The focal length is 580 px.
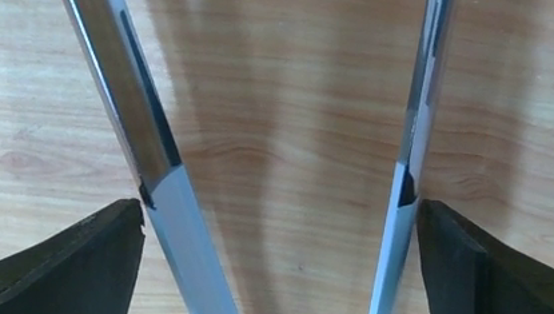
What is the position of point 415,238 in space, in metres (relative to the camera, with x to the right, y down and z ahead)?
(0.037, 0.022, 0.154)

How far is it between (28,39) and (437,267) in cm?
11.2

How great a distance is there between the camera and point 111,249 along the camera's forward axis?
0.419ft

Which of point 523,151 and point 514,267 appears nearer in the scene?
point 514,267

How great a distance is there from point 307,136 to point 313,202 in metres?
0.019

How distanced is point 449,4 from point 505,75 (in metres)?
0.022

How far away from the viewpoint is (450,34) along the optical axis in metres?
0.129

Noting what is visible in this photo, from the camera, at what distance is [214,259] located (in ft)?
0.499

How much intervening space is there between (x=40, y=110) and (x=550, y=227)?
0.447 feet

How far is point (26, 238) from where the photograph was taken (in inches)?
6.72

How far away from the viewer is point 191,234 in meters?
0.144

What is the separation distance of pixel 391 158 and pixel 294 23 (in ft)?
0.137

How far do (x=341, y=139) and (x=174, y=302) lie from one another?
0.240ft

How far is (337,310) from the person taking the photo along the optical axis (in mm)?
167

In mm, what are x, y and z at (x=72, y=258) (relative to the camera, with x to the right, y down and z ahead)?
(-37, 18, 107)

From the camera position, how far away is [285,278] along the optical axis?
0.165 meters

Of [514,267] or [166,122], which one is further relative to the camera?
[166,122]

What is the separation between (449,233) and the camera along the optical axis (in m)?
0.120

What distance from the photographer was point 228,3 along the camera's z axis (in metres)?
0.133

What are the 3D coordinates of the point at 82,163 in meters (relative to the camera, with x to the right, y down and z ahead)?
(-0.052, 0.002, 0.157)

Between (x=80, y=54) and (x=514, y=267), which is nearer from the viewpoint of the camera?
(x=514, y=267)
